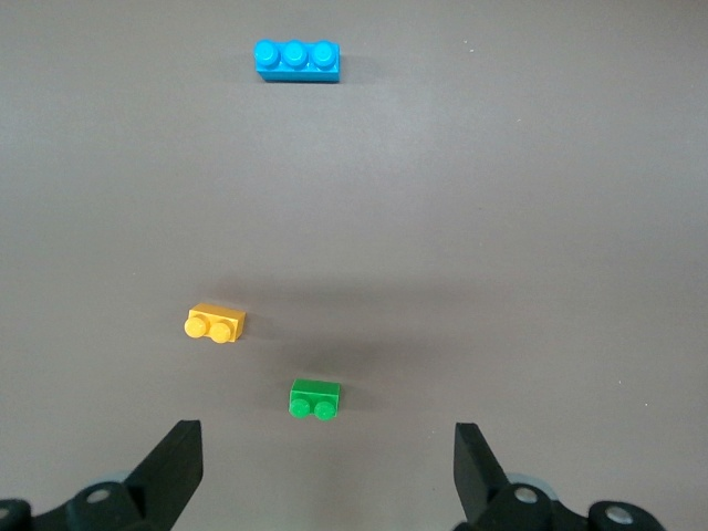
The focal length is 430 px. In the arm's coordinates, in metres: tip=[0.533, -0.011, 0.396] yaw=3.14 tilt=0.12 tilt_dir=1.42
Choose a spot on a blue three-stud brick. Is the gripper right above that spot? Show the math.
Blue three-stud brick: at (281, 61)
Spot straight below the gripper: (354, 255)
Gap right in the image ≈ -0.075 m
Gap up in the image ≈ 0.227 m
Image right, in the arm's axes = (cos(yaw), sin(yaw)) = (cos(3.14), sin(3.14)) = (-1.000, 0.002)
Image up, in the arm's axes = (-sin(yaw), cos(yaw)) = (-0.002, -1.000)
Move = gap right × image right + gap up × image up = -0.075 × (-1.000, 0.002) + 0.227 × (-0.002, -1.000) = (0.075, -0.227) m
Target = tip + move = (0.533, -0.011) + (0.075, -0.227) = (0.608, -0.238) m
Distance to move = √(0.075² + (-0.227)²) = 0.239 m
Lined up (within 0.02 m)? 0.239 ≥ 0.02, so no
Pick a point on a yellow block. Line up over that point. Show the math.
Yellow block: at (219, 323)
Spot straight below the gripper: (354, 255)
Gap right in the image ≈ -0.165 m
Gap up in the image ≈ -0.071 m
Image right, in the arm's axes = (cos(yaw), sin(yaw)) = (cos(3.14), sin(3.14)) = (-1.000, 0.002)
Image up, in the arm's axes = (-sin(yaw), cos(yaw)) = (-0.002, -1.000)
Move = gap right × image right + gap up × image up = -0.165 × (-1.000, 0.002) + (-0.071) × (-0.002, -1.000) = (0.165, 0.071) m
Target = tip + move = (0.533, -0.011) + (0.165, 0.071) = (0.698, 0.060) m
Distance to move = √(0.165² + 0.071²) = 0.180 m
Lined up already (within 0.02 m)? 0.180 ≥ 0.02, so no
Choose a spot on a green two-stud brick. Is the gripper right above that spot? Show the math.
Green two-stud brick: at (313, 397)
Spot straight below the gripper: (354, 255)
Gap right in the image ≈ -0.056 m
Gap up in the image ≈ -0.176 m
Image right, in the arm's axes = (cos(yaw), sin(yaw)) = (cos(3.14), sin(3.14)) = (-1.000, 0.002)
Image up, in the arm's axes = (-sin(yaw), cos(yaw)) = (-0.002, -1.000)
Move = gap right × image right + gap up × image up = -0.056 × (-1.000, 0.002) + (-0.176) × (-0.002, -1.000) = (0.056, 0.176) m
Target = tip + move = (0.533, -0.011) + (0.056, 0.176) = (0.589, 0.165) m
Distance to move = √(0.056² + 0.176²) = 0.185 m
Lined up (within 0.02 m)? 0.185 ≥ 0.02, so no
